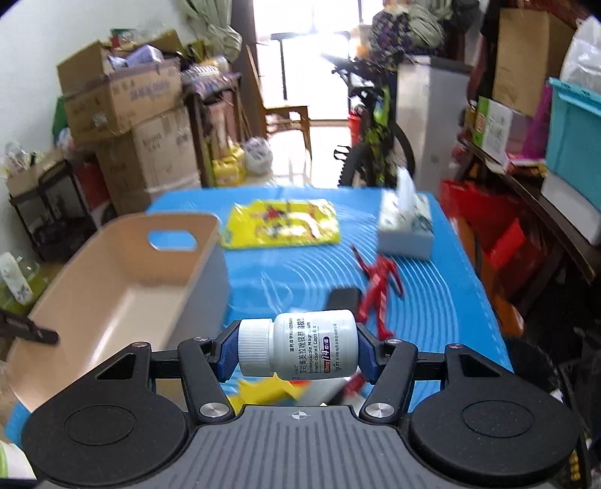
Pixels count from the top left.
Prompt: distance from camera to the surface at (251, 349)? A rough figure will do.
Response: 5 inches.

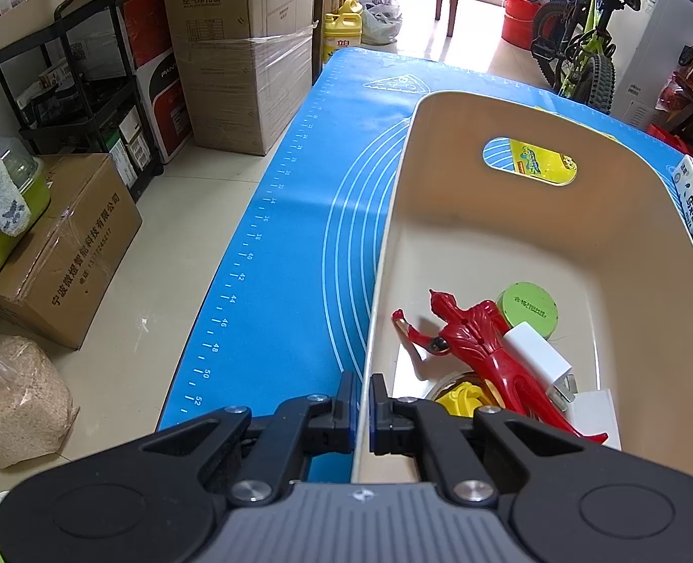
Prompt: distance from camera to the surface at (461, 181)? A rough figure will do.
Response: 11 inches.

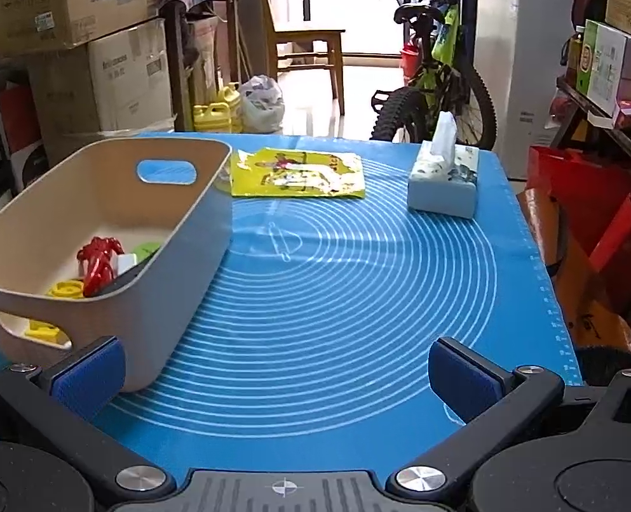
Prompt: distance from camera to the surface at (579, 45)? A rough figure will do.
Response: 46 inches.

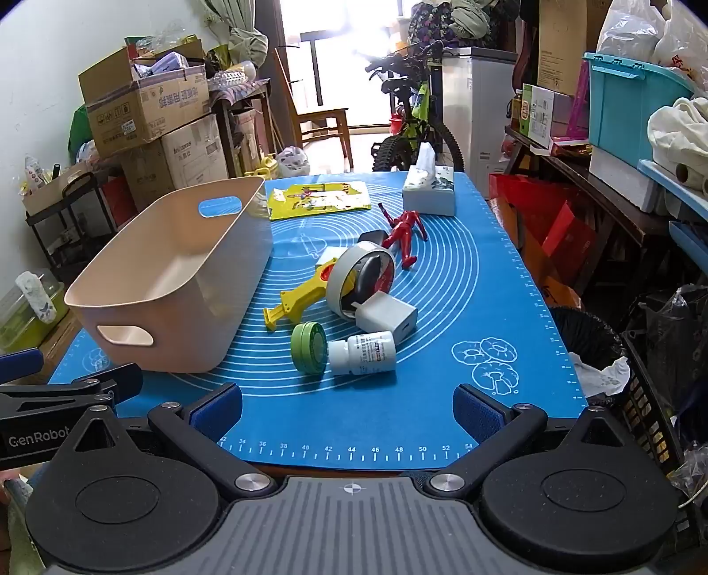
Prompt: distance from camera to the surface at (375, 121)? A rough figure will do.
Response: 117 inches.

